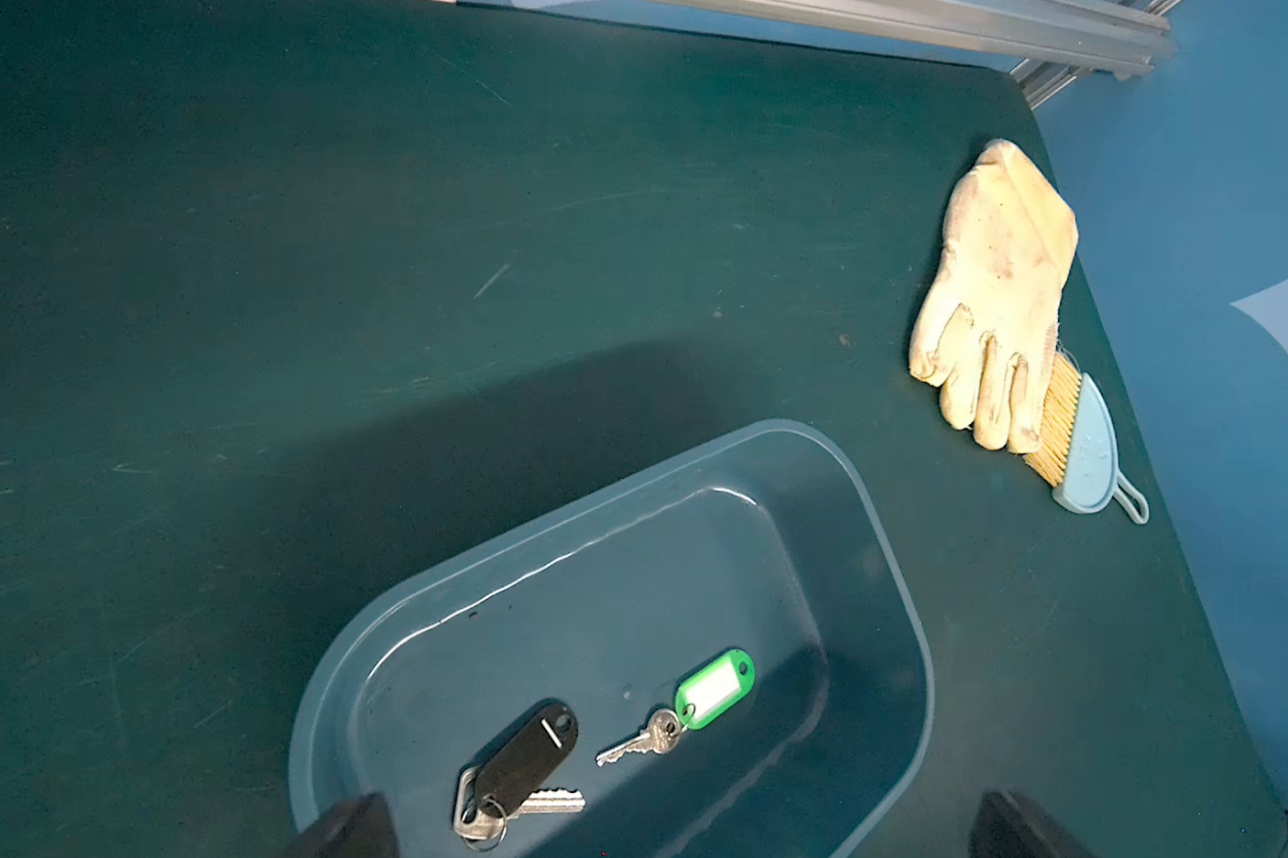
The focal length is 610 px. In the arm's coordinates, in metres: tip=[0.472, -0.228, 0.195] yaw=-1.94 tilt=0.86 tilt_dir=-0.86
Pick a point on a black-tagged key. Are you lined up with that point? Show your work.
Black-tagged key: pixel (539, 747)
Spot straight below the gripper: (468, 684)
Error right in the image: about 0.030 m
Error up in the image: about -0.024 m
Image right, in the arm's axes = (cos(yaw), sin(yaw)) = (cos(-1.94), sin(-1.94)) = (-0.361, -0.933)
Image up, in the arm's axes = (-sin(yaw), cos(yaw)) = (0.933, -0.361)
Move = error right * image right + error up * image up = 0.030 * (-0.361, -0.933) + (-0.024) * (0.933, -0.361) = (-0.033, -0.019) m
New position = tip + move = (0.472, -0.228) + (-0.033, -0.019) = (0.439, -0.247) m
Length of the move = sqrt((-0.033)^2 + (-0.019)^2) = 0.038 m
Lined up (within 0.02 m)? 0.038 >= 0.02, so no
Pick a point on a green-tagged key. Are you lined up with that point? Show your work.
Green-tagged key: pixel (722, 682)
Spot straight below the gripper: (468, 684)
Error right in the image: about 0.119 m
Error up in the image: about -0.005 m
Image right, in the arm's axes = (cos(yaw), sin(yaw)) = (cos(-1.94), sin(-1.94)) = (-0.361, -0.933)
Image up, in the arm's axes = (-sin(yaw), cos(yaw)) = (0.933, -0.361)
Move = error right * image right + error up * image up = 0.119 * (-0.361, -0.933) + (-0.005) * (0.933, -0.361) = (-0.048, -0.109) m
New position = tip + move = (0.472, -0.228) + (-0.048, -0.109) = (0.424, -0.337) m
Length of the move = sqrt((-0.048)^2 + (-0.109)^2) = 0.119 m
Lined up (within 0.02 m)? 0.119 >= 0.02, so no
